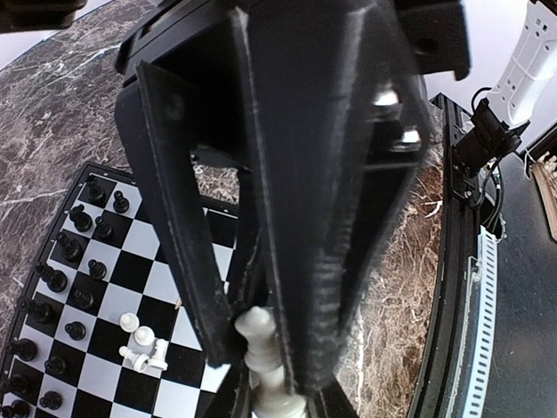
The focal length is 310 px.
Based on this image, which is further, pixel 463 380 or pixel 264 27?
pixel 463 380

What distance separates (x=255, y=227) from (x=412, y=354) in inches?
11.33

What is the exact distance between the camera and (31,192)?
9.80 inches

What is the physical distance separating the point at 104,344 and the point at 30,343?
2.63 inches

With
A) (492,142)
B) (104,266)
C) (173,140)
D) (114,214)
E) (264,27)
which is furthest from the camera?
(492,142)

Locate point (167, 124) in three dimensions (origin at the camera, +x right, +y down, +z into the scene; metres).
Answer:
(-0.026, -0.020, 0.066)

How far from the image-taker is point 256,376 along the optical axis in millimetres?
79

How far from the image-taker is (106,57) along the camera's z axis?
14.53 inches

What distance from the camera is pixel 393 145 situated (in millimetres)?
71

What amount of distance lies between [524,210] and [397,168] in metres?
0.648

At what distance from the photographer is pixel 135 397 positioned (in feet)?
0.614

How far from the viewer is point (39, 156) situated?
0.883ft

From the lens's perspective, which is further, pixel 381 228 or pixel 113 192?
pixel 113 192

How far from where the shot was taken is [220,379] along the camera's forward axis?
0.214 metres

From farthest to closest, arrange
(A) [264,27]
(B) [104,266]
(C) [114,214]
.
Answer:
(C) [114,214]
(B) [104,266]
(A) [264,27]

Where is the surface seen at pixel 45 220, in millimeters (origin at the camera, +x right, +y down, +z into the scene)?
(-231, 11, 243)

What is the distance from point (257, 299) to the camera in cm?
8.9

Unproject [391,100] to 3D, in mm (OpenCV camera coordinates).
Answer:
(25, -24, 62)

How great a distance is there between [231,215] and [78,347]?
18.4 cm

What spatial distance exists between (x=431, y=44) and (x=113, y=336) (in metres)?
0.266

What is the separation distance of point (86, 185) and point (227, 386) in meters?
0.263

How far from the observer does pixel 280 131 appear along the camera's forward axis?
0.047m

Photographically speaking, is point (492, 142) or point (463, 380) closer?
point (463, 380)
